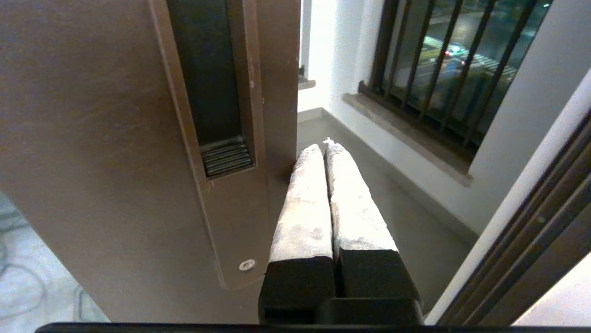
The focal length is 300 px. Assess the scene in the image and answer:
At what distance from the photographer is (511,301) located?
2.286ft

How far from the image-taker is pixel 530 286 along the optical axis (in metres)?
0.64

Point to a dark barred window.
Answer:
(443, 70)

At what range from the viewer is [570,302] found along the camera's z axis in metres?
0.60

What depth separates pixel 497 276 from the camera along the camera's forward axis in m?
0.67

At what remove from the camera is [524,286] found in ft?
2.13

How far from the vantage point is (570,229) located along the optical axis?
1.688 feet

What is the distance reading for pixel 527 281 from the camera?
0.64 m

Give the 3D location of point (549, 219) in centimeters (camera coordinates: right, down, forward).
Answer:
(45.4, 8.8, 53.5)

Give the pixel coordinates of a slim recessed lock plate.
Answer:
(217, 93)

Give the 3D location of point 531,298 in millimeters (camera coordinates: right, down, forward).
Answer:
(516, 281, 656)

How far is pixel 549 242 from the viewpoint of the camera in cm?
55.1
